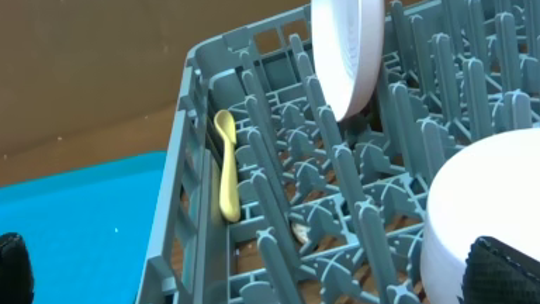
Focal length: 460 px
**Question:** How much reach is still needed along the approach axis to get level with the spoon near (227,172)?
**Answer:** 10.3 inches

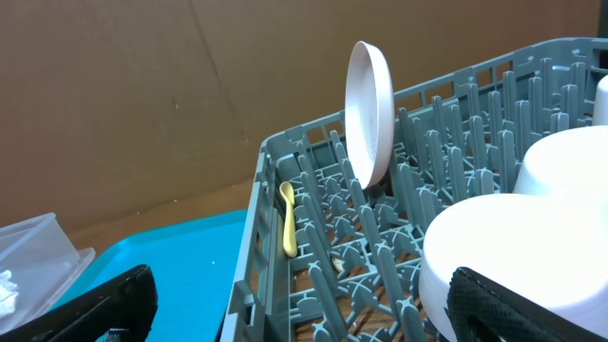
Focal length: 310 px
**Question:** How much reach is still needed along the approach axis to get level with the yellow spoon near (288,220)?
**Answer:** 10.5 inches

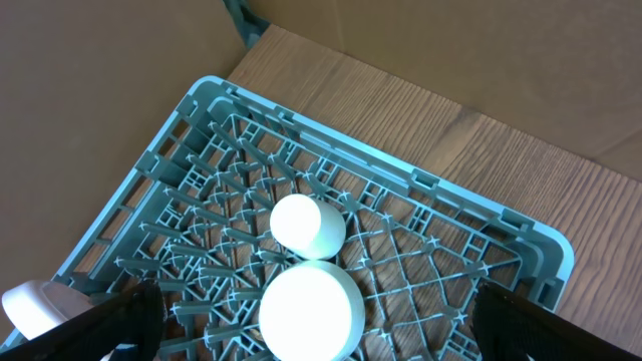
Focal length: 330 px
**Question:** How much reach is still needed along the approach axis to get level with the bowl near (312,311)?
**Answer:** 7.0 inches

